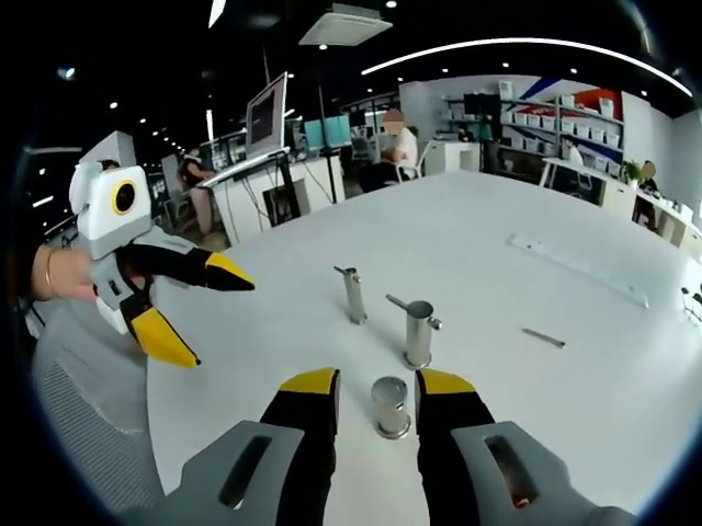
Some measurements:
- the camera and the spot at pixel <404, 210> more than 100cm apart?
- No.
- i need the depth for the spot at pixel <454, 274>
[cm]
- 29.4cm.
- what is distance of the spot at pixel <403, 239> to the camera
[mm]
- 393mm.
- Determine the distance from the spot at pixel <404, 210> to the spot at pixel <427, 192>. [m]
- 0.175m.
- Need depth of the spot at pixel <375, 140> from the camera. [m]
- 3.378m.
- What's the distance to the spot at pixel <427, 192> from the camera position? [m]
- 0.632m.
